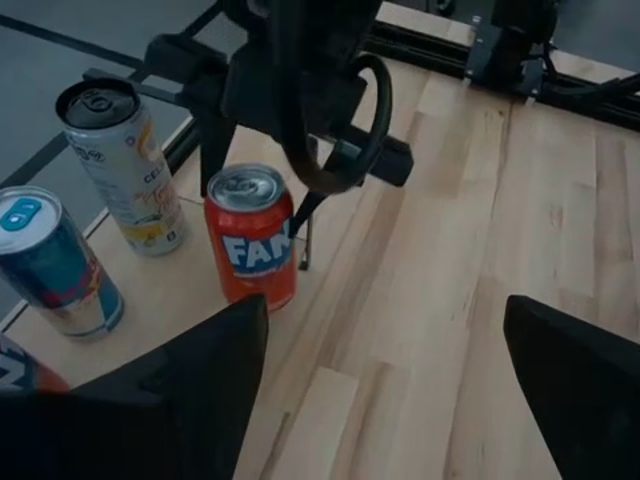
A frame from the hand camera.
> Is the blue can at [44, 260] nearer to the camera than the tall white can at [123, 168], or the other way round?
blue can
> Depth to the spot at [458, 236], please. Give it in centimeters. Digits only.
51.2
> Estimate the distance that separates the tall white can at [123, 168] and the blue can at [44, 260]. Give it in centimeters. Digits only.
8.4
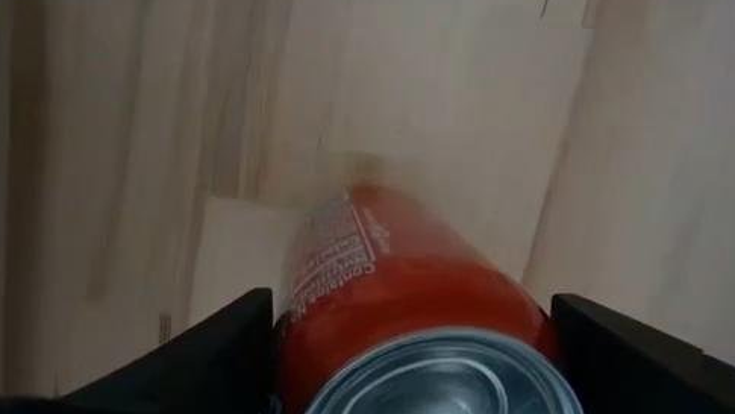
> Is the red can at [408, 352] nearer to the camera than the spot at [228, 131], or the other way round?
red can at [408, 352]
> Depth to the spot at [223, 46], please. Give it in centimeters. Digits only.
16.8
> Estimate the distance that separates the red can at [408, 352] and the spot at [223, 46]. Give it in centimeters. Digits only.
13.0
